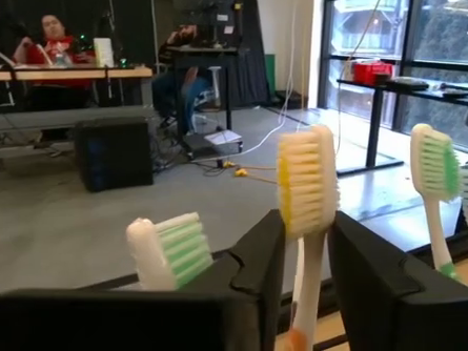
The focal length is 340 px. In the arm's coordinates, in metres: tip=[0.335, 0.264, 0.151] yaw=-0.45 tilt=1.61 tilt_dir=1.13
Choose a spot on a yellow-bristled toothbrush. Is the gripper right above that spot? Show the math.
Yellow-bristled toothbrush: at (307, 198)
Where the gripper would land: (304, 224)
Offset right in the picture: about -0.002 m
Offset up in the picture: about -0.010 m (measured parallel to the ground, though from here the point appears above the landing spot)
Picture right, in the arm's axes = (cos(yaw), sin(yaw)) = (cos(-0.45), sin(-0.45)) = (0.900, -0.435)
Picture up, in the arm's axes = (-sin(yaw), cos(yaw)) = (0.435, 0.900)
Move = offset right * picture right + offset up * picture up = -0.002 * (0.900, -0.435) + (-0.010) * (0.435, 0.900) = (-0.006, -0.008) m
New position = tip + move = (0.335, 0.264) + (-0.006, -0.008) = (0.329, 0.256) m
Length of the move = sqrt((-0.006)^2 + (-0.008)^2) = 0.010 m
Lined up (within 0.02 m)? 0.010 < 0.02, so yes
